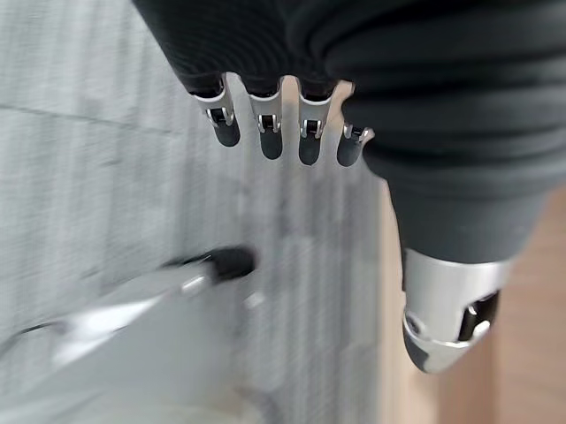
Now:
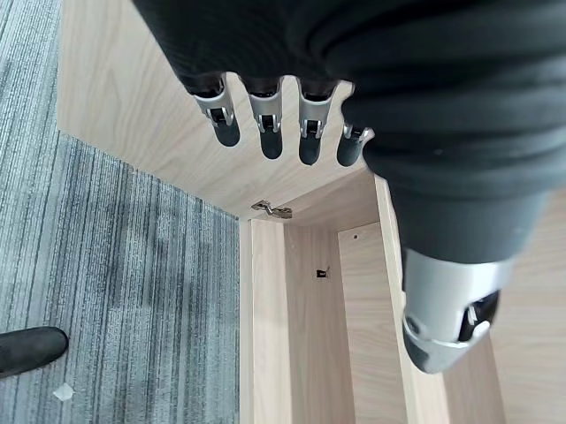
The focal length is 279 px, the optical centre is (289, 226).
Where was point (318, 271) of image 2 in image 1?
hidden
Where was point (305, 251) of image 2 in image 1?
hidden
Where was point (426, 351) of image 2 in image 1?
on the gripper
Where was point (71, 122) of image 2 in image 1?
hidden
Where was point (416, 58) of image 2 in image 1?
on the gripper
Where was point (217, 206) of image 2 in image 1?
hidden
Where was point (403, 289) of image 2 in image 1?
on the gripper
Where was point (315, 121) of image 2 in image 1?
on the gripper
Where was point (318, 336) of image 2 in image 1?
hidden
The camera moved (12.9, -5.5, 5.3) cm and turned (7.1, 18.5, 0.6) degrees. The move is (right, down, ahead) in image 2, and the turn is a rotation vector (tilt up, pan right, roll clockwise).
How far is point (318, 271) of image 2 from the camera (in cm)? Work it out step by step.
Same point in image 1: hidden, so can't triangulate
Depth ≈ 82.0 cm
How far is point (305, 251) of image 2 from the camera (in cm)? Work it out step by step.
Same point in image 1: hidden, so can't triangulate
Depth ≈ 80.4 cm
